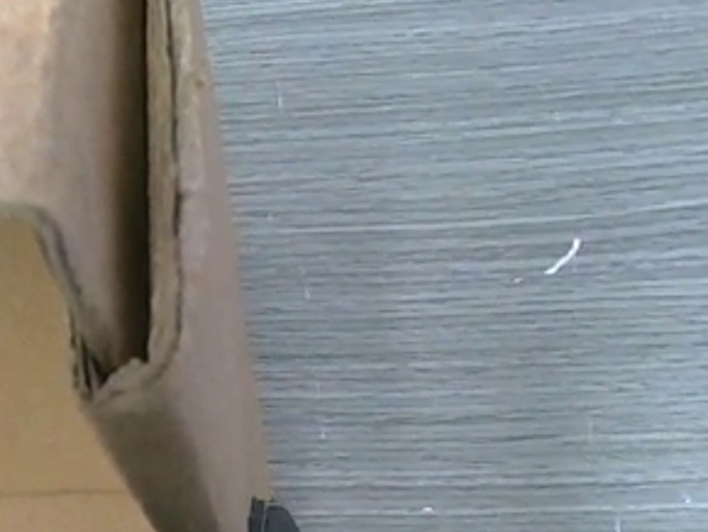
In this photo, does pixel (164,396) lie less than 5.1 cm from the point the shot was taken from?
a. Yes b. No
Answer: b.
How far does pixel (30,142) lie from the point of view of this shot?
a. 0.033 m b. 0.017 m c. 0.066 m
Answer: c.
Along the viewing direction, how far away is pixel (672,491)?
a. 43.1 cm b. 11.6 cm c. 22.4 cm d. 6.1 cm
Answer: c.
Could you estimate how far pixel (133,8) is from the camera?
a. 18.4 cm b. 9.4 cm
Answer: b.
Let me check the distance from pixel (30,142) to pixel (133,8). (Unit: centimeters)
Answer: 3.2 cm
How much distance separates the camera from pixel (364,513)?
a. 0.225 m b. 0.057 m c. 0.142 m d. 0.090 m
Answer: a.
